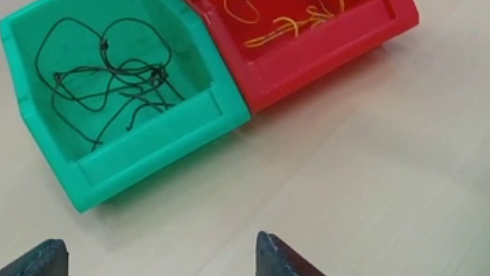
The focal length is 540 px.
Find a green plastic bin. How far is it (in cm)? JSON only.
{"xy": [150, 135], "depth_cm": 32.1}
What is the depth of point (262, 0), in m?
0.436
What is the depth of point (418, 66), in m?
0.341
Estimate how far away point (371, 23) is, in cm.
33.1
